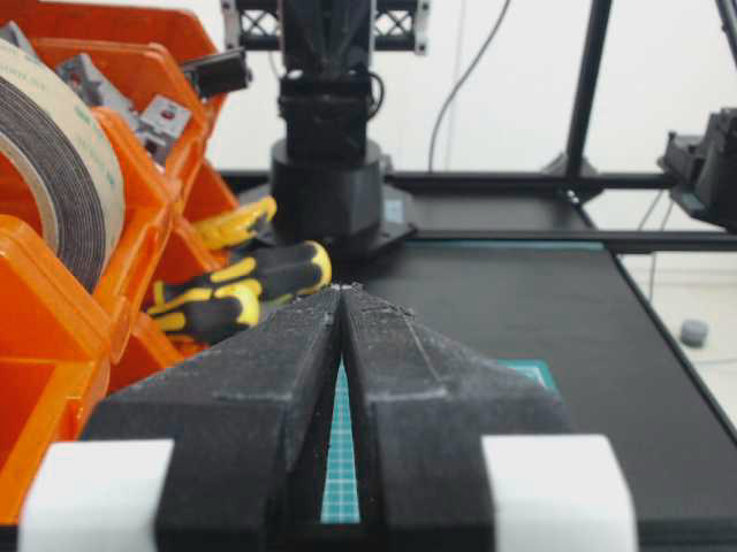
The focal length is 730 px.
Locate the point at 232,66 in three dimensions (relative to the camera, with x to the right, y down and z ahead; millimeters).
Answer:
(-69, -116, 415)

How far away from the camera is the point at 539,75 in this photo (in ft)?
6.486

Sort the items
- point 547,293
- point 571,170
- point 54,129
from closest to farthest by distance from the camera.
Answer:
point 54,129 → point 547,293 → point 571,170

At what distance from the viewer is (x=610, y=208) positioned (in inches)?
77.73

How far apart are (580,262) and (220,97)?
1.605 ft

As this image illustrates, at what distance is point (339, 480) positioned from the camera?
0.512 meters

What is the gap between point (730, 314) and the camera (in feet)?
7.326

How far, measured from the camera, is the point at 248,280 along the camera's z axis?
1.286 feet

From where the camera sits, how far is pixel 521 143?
6.818ft

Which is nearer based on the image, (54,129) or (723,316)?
(54,129)

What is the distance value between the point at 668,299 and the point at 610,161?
0.525 metres

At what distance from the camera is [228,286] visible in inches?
15.17

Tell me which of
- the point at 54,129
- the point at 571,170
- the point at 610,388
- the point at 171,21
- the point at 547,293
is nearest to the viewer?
the point at 610,388

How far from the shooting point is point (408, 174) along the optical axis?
961mm

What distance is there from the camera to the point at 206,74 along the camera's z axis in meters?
0.414

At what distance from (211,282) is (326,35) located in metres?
0.340

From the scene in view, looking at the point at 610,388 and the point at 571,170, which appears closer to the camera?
the point at 610,388

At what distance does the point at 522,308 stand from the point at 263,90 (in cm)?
180.3

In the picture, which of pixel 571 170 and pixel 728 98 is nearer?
pixel 571 170

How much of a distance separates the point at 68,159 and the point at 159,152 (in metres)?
0.135

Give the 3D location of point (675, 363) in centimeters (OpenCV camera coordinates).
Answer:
(4.7, 1.3, 10.6)

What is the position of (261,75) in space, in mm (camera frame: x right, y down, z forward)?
(-233, -496, 1848)

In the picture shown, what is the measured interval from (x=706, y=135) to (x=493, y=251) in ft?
1.117
